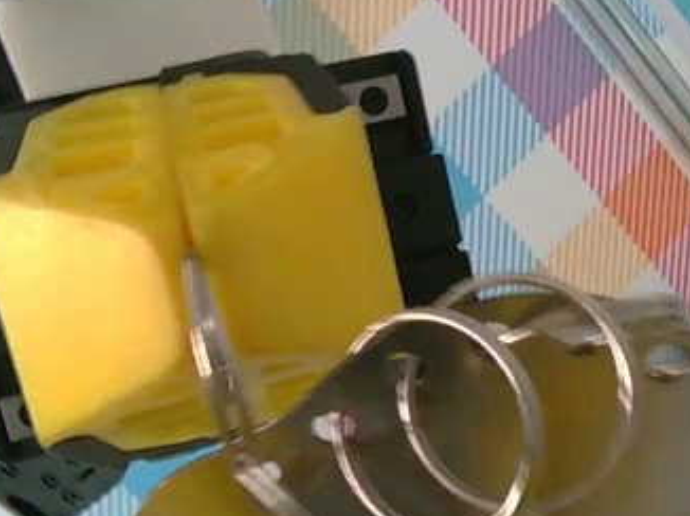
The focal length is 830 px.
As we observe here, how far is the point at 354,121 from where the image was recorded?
0.349ft

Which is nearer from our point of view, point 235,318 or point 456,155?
point 235,318

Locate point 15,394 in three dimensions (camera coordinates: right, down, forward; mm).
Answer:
(-64, 27, 166)

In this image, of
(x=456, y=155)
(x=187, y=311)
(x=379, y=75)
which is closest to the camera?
(x=187, y=311)

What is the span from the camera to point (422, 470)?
0.279 feet

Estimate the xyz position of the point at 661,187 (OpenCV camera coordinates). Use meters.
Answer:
(0.325, -0.073, 0.837)

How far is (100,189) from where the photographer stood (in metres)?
0.09

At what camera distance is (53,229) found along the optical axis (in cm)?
9.2

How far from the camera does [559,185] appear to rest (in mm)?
819

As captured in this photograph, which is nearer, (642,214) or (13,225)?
(13,225)

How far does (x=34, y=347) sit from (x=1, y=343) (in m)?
0.07

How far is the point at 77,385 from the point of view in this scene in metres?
0.09

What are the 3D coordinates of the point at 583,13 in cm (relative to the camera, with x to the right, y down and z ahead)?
(22.9, -23.3, 79.6)

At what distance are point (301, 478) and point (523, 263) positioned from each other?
0.76m

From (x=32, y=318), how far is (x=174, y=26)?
0.256 ft

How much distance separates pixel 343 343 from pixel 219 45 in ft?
0.28

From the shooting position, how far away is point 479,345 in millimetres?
84

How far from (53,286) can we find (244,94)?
46 mm

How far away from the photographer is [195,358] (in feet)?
0.28

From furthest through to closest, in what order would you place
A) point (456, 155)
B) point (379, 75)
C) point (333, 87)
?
point (456, 155)
point (379, 75)
point (333, 87)

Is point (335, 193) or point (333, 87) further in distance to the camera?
point (333, 87)

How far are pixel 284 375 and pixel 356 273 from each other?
17 mm

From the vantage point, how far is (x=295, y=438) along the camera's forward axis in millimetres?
87
